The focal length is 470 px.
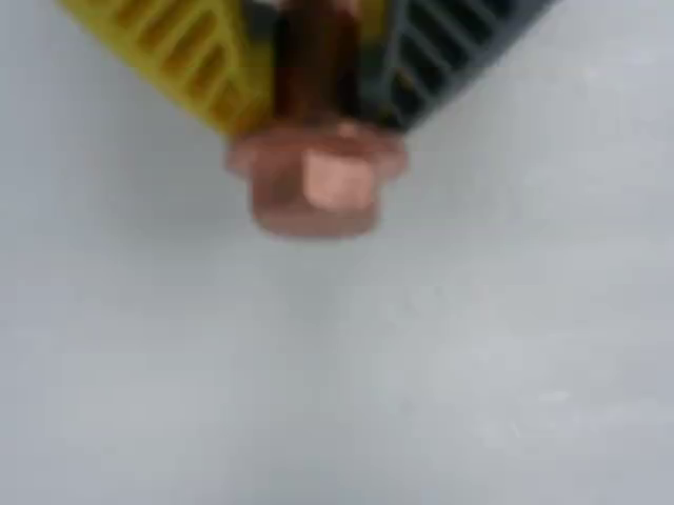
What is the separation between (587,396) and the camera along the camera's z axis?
6.00 inches

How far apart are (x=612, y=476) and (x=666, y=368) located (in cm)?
3.8

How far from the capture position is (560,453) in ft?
0.48

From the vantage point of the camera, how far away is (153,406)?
0.553ft

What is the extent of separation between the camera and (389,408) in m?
0.16

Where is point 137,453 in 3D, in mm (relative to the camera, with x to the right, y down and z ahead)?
(-68, 69, 164)

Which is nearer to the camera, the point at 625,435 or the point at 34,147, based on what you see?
the point at 625,435

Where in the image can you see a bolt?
(316,180)

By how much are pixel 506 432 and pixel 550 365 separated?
0.087 feet

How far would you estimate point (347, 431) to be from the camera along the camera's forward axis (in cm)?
15.7

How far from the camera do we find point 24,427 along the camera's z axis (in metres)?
0.17

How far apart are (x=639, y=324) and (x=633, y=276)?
0.66 inches

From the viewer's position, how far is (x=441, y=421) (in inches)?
6.08

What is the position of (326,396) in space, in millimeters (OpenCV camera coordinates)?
(-3, 49, 162)

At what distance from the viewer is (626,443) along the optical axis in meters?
0.15

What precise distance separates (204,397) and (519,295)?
0.380 feet
